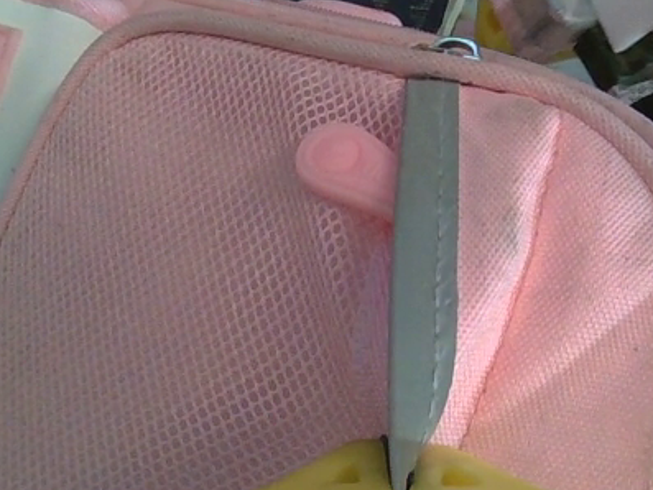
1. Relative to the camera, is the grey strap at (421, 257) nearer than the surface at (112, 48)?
yes
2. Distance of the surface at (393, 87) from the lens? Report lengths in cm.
12.3 cm
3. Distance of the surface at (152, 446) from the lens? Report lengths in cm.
11.9 cm
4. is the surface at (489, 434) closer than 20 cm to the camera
yes
